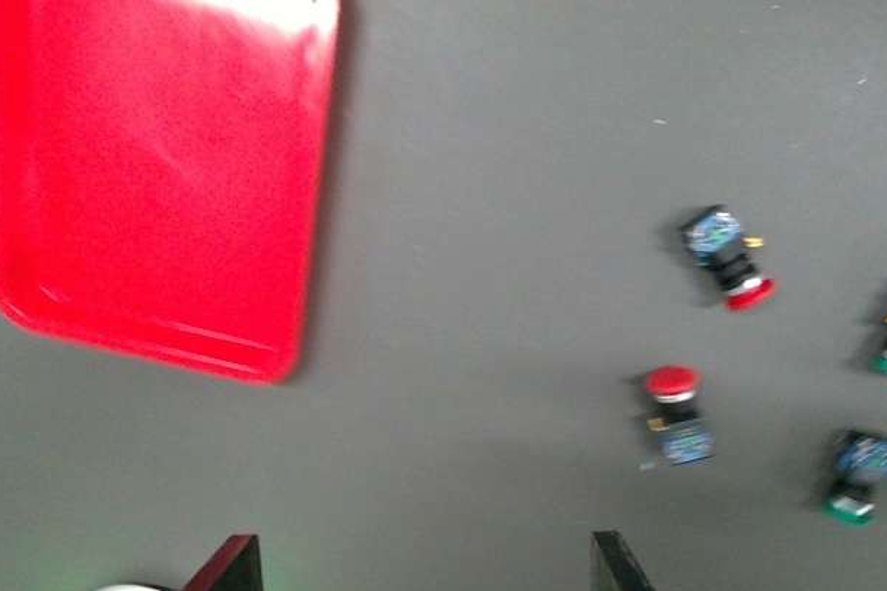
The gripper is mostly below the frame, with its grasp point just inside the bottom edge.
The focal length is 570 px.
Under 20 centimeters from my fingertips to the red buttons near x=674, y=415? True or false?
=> False.
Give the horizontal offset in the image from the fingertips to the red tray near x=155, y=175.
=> 24.5 centimeters left.
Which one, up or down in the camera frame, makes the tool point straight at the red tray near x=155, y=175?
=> Up.
